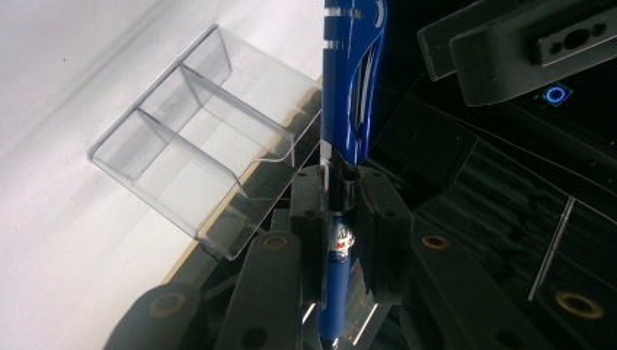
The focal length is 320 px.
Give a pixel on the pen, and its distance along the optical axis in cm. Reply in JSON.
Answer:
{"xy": [352, 73], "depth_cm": 7.3}

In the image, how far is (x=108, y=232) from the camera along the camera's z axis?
254 millimetres

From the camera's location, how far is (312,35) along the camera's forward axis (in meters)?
0.386

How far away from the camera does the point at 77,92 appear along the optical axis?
16.5 cm

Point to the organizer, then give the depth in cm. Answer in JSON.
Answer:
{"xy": [197, 146], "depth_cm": 19.4}

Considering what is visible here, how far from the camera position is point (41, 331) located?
0.253 meters

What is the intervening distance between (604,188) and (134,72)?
2.202m

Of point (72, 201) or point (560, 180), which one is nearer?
point (72, 201)

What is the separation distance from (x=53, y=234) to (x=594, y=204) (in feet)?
7.586

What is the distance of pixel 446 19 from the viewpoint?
13.2cm

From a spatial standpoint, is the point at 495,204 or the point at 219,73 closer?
the point at 219,73

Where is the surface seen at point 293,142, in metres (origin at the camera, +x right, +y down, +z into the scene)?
(-0.009, -0.020, 0.195)

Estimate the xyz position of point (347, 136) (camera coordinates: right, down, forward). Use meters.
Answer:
(0.010, -0.009, 0.079)

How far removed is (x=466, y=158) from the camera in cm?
164.4

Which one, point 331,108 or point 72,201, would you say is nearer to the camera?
point 331,108

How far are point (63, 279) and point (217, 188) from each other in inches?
6.35

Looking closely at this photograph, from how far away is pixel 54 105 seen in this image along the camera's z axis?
0.158m

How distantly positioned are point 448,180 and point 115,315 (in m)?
1.559

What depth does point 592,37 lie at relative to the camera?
0.082 metres
